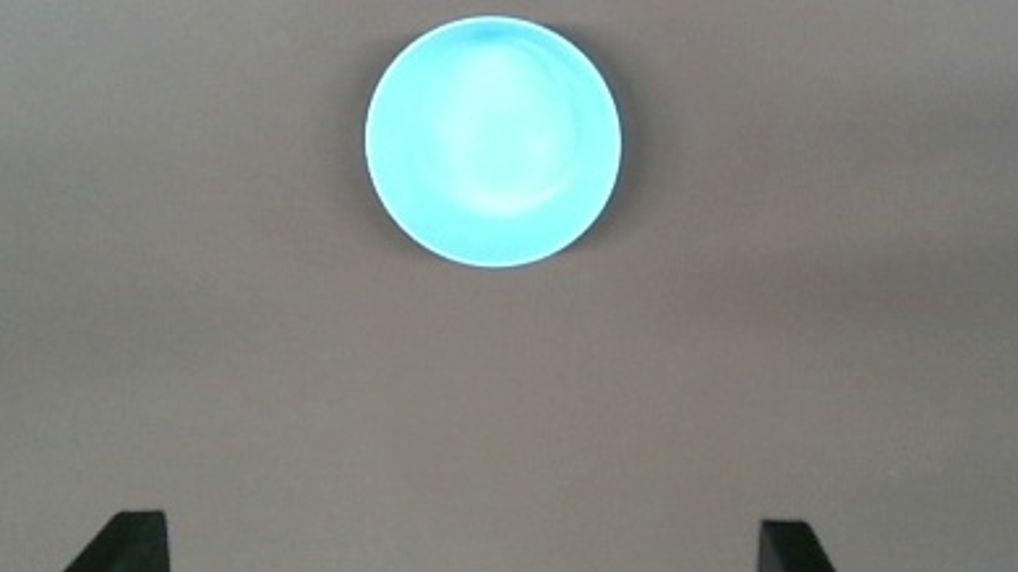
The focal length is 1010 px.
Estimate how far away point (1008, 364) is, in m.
0.536
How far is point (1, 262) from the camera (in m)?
0.540
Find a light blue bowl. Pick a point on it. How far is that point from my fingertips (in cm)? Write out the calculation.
Where the fingertips would meet: pixel (472, 539), depth: about 16.4 cm
Light blue bowl: pixel (494, 121), depth: about 51.4 cm
Forward = object depth - fingertip depth = 51.4 - 16.4 = 35.0 cm
Right of the fingertips: about -1.2 cm
Down from the fingertips: about -8.5 cm
Straight-line distance = sqrt(forward^2 + right^2 + down^2) = sqrt(35.0^2 + (-1.2)^2 + (-8.5)^2) = 36.0 cm
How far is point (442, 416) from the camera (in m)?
0.554
